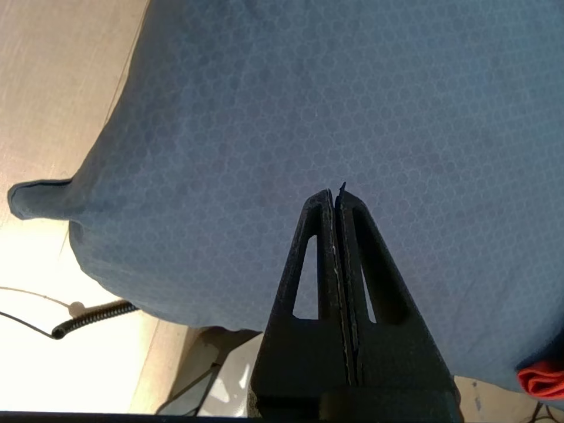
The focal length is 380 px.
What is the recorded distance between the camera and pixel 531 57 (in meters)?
0.221

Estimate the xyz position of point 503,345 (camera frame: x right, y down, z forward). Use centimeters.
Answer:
(16.7, 10.0, 27.7)

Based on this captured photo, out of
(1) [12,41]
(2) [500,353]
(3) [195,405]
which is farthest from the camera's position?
(1) [12,41]

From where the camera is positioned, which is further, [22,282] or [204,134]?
[22,282]

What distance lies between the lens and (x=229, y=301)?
22.4 centimetres

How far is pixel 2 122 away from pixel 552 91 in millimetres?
761

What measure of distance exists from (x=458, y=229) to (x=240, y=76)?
0.151 metres

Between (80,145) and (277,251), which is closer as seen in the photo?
(277,251)

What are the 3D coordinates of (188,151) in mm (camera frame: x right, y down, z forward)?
(-45, -29, 189)

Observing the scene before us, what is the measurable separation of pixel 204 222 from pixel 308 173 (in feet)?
0.191

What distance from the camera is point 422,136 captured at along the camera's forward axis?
0.670ft

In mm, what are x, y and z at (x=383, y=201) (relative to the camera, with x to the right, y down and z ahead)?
(55, -5, 206)

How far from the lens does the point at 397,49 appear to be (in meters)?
0.192

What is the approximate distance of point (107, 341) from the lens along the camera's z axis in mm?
742

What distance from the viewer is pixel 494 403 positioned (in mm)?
1096

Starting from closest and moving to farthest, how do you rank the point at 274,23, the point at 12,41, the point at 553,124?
the point at 274,23 → the point at 553,124 → the point at 12,41

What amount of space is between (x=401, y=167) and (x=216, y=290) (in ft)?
0.402

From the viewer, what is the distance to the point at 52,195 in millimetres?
241

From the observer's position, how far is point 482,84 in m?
0.212

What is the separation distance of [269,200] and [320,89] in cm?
6.0

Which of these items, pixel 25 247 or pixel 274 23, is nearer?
pixel 274 23

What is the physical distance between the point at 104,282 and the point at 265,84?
160 millimetres

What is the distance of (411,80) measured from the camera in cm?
19.7
